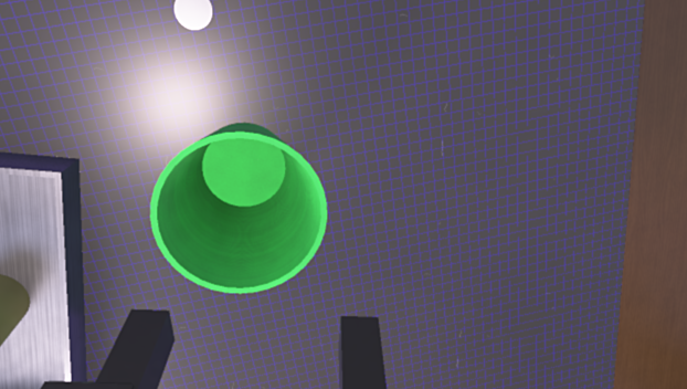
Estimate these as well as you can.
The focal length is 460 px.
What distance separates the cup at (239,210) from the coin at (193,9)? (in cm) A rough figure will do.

13 centimeters.

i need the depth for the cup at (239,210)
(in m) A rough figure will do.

0.32 meters.

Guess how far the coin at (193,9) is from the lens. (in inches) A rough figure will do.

11 inches.

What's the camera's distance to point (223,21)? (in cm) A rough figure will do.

29 centimeters.

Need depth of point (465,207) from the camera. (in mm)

365 millimeters.

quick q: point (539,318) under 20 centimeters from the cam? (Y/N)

N.

